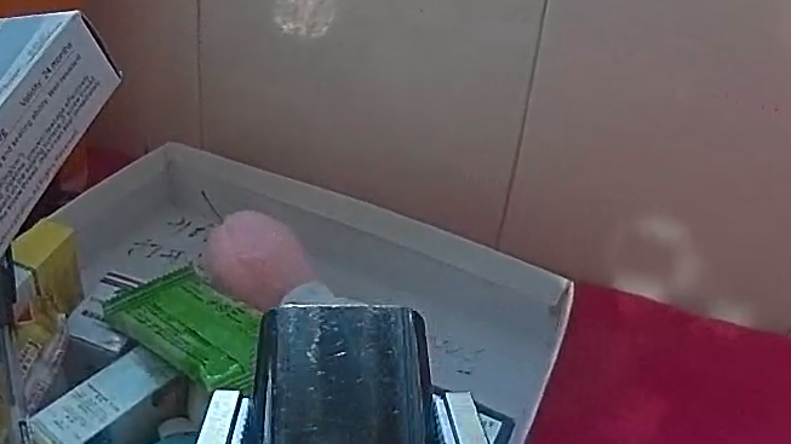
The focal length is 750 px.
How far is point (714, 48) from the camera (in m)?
0.338
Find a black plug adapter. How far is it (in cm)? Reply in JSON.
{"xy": [344, 427], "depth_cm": 11.0}
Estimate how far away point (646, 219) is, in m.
0.399
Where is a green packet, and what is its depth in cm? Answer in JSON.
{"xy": [184, 318], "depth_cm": 29.6}
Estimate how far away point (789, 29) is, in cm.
31.8
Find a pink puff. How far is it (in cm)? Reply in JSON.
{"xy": [253, 255], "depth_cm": 31.9}
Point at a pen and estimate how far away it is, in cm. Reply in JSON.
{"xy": [11, 391], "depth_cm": 26.5}
